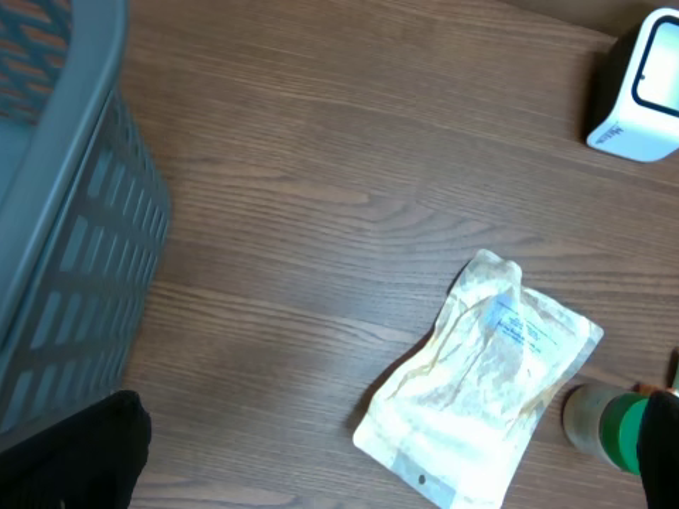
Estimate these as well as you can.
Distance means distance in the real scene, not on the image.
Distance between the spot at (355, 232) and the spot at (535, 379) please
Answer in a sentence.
distance from the spot at (355, 232) to the spot at (535, 379) is roughly 0.215 meters
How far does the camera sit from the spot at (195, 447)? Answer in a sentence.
From the viewpoint of this photo, the spot at (195, 447) is 0.411 meters away.
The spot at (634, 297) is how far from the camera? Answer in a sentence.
The spot at (634, 297) lies at roughly 0.461 meters from the camera.
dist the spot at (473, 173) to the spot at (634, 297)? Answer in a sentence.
As the crow flies, the spot at (473, 173) to the spot at (634, 297) is 0.216 meters.
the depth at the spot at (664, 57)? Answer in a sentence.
In this image, the depth of the spot at (664, 57) is roughly 0.414 meters.
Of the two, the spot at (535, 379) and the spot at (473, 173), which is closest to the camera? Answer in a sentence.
Of the spot at (535, 379) and the spot at (473, 173), the one in front from the camera's view is the spot at (535, 379).
